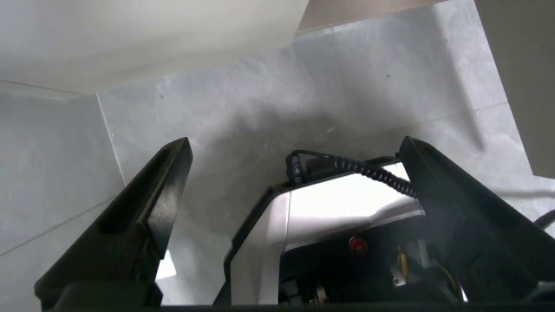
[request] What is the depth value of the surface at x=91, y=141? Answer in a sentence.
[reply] The depth is 57.2 cm.
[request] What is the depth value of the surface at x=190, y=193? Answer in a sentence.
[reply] The depth is 67.4 cm.
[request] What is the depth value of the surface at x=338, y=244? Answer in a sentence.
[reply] The depth is 47.9 cm.
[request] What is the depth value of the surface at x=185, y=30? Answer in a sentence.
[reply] The depth is 32.4 cm.
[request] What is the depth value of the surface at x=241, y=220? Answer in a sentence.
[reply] The depth is 70.5 cm.
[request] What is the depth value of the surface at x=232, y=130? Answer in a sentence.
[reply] The depth is 65.9 cm.
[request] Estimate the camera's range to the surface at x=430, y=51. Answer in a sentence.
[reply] It's roughly 67.1 cm from the lens.
